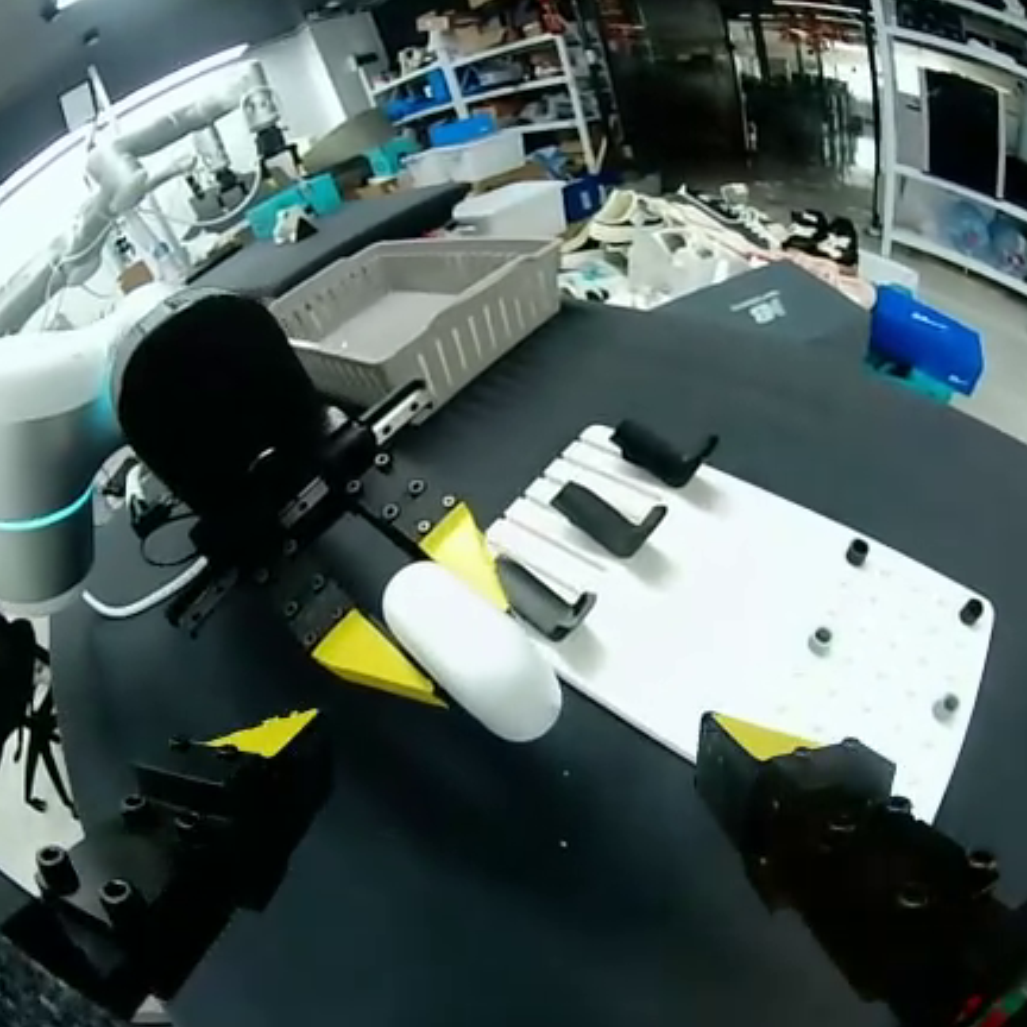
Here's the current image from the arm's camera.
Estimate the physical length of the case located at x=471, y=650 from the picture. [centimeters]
About 5.7 centimeters
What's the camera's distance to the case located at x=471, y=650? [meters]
About 0.113 meters
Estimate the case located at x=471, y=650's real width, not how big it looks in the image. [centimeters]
About 2.4 centimeters
